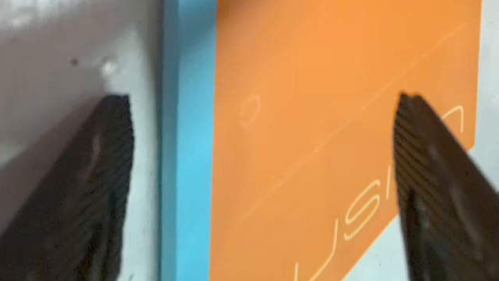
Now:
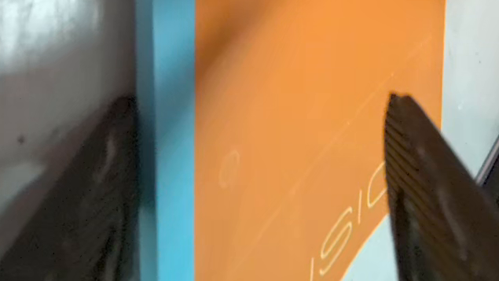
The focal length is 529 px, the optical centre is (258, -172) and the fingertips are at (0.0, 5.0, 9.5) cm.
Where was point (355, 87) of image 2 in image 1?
[385, 62]
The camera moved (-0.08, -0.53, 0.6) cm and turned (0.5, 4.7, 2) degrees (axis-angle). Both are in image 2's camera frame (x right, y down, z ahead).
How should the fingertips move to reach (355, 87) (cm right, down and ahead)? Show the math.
Match in image 1: (385, 62)
Lens distortion: small
With the camera's turn undone = (385, 62) rotated by (-0.5, -4.7, -2) degrees = (348, 60)
Disparity in y = 60 - 87 = -27 px
Pixels from centre = 60 - (-172) = 232 px
Depth = (focal length * move down - pixels from centre * move ahead) / disparity = (529 * (-0.53) - 232 * 0.6) / (-27) = (-280.37 - 139.2) / (-27) = -419.57 / (-27) = 15.5 cm
Right of the camera ≈ 2.8 cm
Down from the camera ≈ 7.1 cm
Offset = (right, down, depth) - fingertips = (2.8, 7.1, 15.5) - (0.0, 5.0, 9.5) = (2.8, 2.1, 6.0) cm
Would the fingertips close on that exact spot? no
